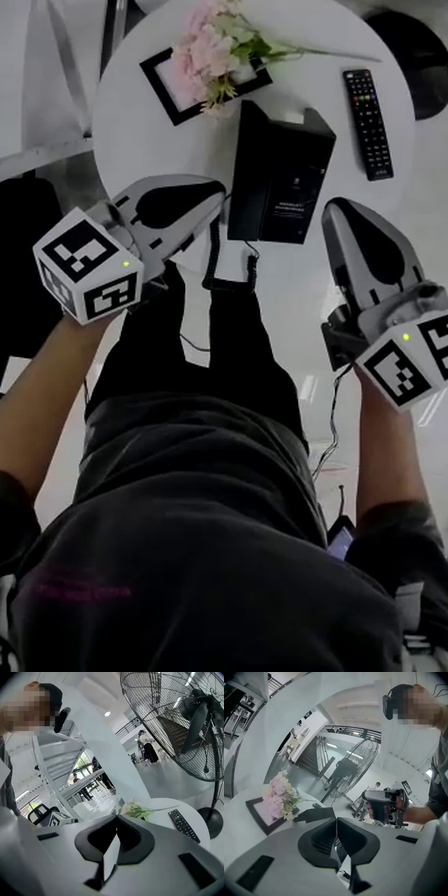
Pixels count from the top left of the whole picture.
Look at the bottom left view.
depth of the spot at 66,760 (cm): 85
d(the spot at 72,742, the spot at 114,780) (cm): 61
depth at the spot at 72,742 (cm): 58
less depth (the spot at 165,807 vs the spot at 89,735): spot at 165,807
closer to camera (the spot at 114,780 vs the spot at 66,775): spot at 114,780
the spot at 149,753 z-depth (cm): 236
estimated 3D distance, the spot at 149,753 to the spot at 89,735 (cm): 270
